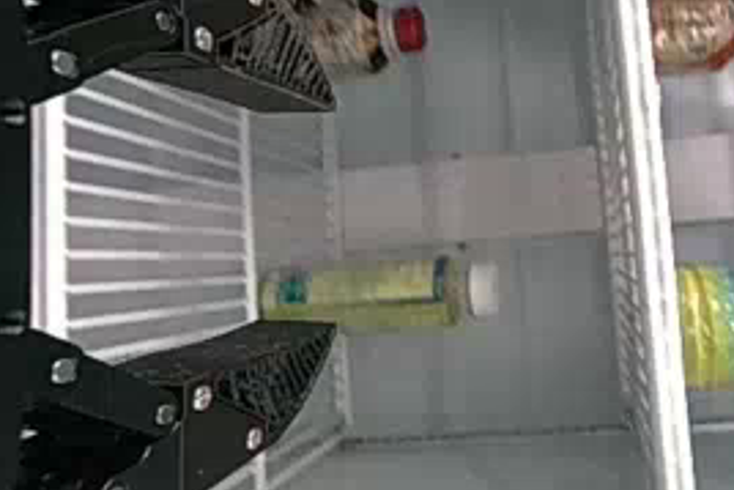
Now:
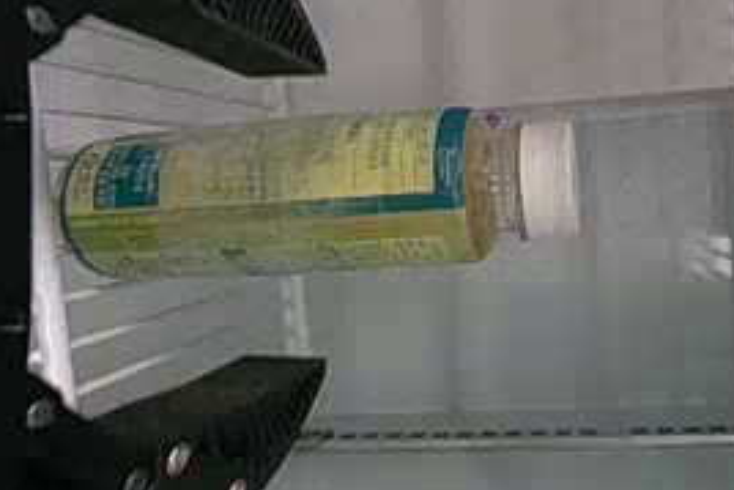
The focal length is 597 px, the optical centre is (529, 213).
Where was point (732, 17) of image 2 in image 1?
[597, 191]
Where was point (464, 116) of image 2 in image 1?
[445, 262]
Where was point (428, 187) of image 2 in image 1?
[429, 294]
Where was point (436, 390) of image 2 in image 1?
[428, 414]
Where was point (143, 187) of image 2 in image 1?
[300, 293]
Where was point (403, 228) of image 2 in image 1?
[418, 312]
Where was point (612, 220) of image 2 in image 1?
[535, 306]
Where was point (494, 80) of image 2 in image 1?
[465, 225]
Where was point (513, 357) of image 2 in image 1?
[476, 391]
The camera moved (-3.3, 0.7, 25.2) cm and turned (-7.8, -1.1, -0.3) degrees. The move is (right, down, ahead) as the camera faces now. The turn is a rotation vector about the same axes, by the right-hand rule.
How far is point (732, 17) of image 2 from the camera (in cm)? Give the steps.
Match in image 1: (597, 191)
Lens distortion: small
Without the rotation = (597, 191) rotated by (7.8, 1.1, 0.3) degrees = (610, 109)
Shift in x = 610 - 732 = -122 px
Pixels from centre = 610 - 529 = 81 px
Depth = (focal length × move right - pixels from centre × move ahead) / shift = (597 × (-3.3) - 81 × 25.2) / (-122) = (-1970.1 - 2041.2) / (-122) = -4011.3 / (-122) = 32.9 cm
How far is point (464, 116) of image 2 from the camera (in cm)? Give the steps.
Match in image 1: (445, 262)
Lens distortion: small
Without the rotation = (445, 262) rotated by (7.8, 1.1, 0.3) degrees = (457, 180)
Shift in y = 180 - 116 = 64 px
Pixels from centre = 180 - 213 = -33 px
Depth = (focal length × move down - pixels from centre × move ahead) / shift = (597 × 0.7 - (-33) × 25.2) / 64 = (417.9 - (-831.6)) / 64 = 1249.5 / 64 = 19.5 cm
